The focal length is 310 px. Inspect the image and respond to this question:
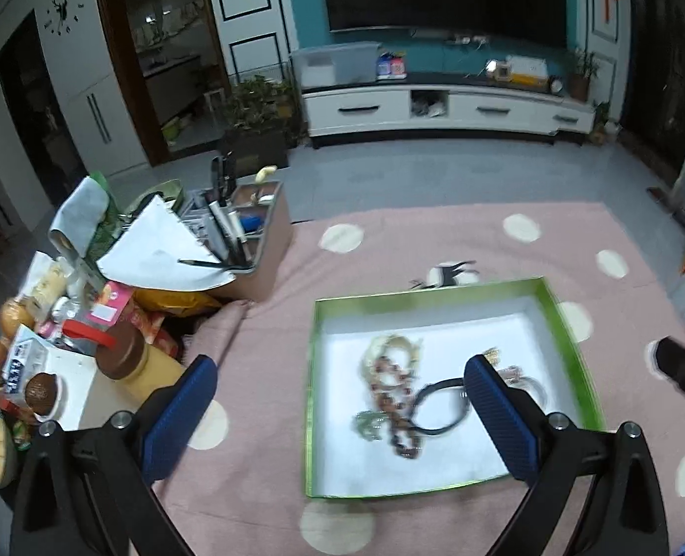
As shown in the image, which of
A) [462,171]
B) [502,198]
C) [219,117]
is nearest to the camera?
[502,198]

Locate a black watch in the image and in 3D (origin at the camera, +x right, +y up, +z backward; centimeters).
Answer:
[439,409], at (10.4, -14.3, -29.6)

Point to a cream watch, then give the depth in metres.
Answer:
(392, 350), 0.353 metres

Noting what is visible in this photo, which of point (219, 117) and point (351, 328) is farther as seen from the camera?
point (219, 117)

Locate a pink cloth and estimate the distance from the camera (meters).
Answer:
[260, 367], 0.357 meters

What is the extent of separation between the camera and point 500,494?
21.9 cm

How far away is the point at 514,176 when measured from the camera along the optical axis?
54.85 inches

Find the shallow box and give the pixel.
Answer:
(572, 337)

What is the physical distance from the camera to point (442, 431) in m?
0.269

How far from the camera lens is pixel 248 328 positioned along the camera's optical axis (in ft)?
1.304

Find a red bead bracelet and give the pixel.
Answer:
(389, 377)

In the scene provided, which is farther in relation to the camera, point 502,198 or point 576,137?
point 576,137

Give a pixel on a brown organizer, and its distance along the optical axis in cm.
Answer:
(265,233), 41.3 cm

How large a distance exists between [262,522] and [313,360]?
0.616ft

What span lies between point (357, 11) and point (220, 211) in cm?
174.4

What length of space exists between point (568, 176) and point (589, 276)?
1.497 meters

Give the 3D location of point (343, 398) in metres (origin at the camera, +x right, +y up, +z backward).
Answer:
(0.001, -0.134, -0.320)

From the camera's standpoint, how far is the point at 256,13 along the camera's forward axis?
1.276 meters

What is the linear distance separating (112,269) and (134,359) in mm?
207

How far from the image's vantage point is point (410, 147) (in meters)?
1.666

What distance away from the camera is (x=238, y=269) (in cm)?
38.5

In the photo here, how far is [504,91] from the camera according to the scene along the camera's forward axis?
137.8cm

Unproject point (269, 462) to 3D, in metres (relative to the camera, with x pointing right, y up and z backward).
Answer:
(-0.077, -0.198, -0.276)
